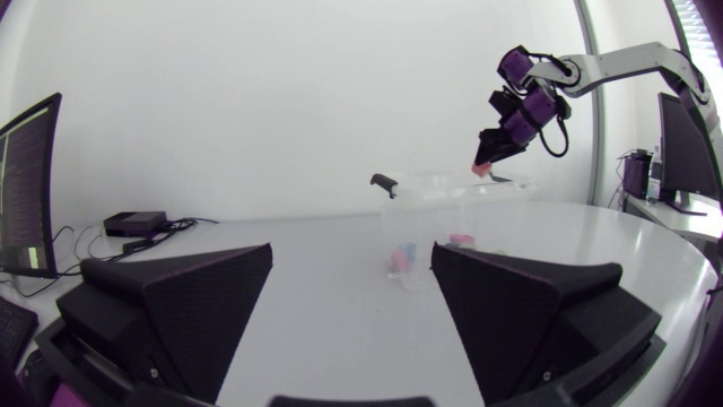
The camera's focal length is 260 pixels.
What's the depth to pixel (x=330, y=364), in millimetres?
246 millimetres.
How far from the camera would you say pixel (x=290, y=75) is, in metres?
0.716 metres.
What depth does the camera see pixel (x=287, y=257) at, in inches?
21.0 inches.
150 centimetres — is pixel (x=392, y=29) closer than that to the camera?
Yep.
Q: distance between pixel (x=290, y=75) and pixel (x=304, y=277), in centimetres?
57.9 centimetres.
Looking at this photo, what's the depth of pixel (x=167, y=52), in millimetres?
633 millimetres.
